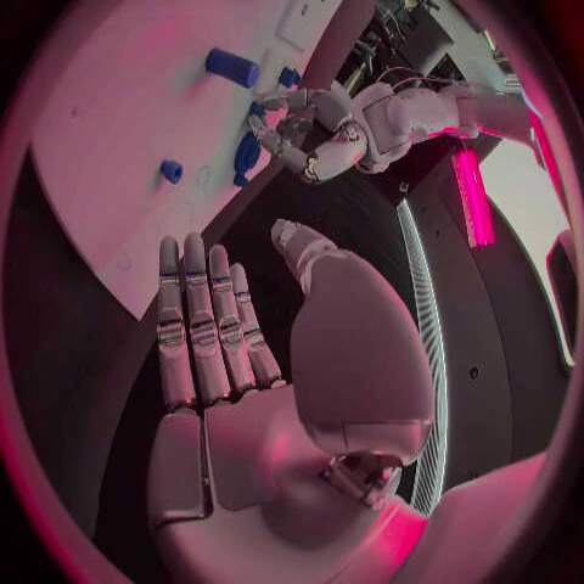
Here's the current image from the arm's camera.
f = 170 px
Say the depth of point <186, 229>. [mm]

roughly 190 mm

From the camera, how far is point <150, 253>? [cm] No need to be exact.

roughly 13 cm

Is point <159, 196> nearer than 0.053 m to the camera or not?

no

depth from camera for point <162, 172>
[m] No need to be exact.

roughly 0.09 m

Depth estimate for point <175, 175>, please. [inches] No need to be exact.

roughly 4 in

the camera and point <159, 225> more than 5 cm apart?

yes

